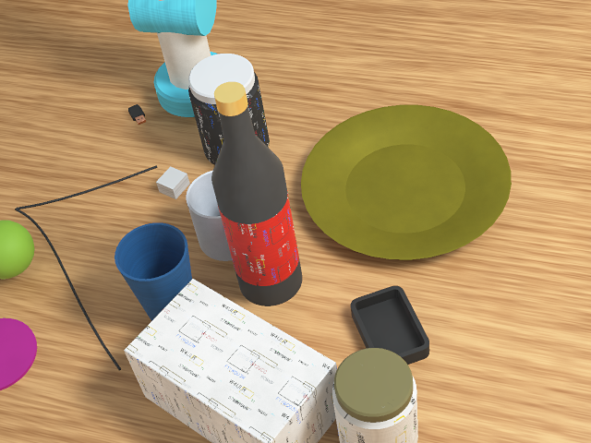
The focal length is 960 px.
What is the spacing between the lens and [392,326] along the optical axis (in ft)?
3.54

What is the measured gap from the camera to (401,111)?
127.2 cm

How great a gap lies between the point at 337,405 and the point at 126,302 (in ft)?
1.12

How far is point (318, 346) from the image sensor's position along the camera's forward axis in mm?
1075

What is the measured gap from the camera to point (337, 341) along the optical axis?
1.08 m

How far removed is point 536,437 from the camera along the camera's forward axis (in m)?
0.98

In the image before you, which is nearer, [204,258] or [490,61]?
[204,258]

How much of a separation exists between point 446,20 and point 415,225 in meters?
0.40

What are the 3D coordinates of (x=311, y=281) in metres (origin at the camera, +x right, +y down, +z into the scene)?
(0.019, 0.071, 1.134)

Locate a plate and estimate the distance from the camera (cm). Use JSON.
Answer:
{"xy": [405, 182], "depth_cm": 121.3}

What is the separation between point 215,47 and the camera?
1.43 meters

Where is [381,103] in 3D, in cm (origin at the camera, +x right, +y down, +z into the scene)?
(11.8, -16.1, 131.4)

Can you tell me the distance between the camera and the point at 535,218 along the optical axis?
1.16m

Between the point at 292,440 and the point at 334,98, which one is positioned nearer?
the point at 292,440

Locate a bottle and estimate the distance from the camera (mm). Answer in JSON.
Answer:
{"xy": [254, 206], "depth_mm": 983}

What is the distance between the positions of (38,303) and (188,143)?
0.989ft

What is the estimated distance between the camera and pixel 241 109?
0.92m

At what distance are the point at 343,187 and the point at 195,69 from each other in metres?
0.24

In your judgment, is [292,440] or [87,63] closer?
[292,440]
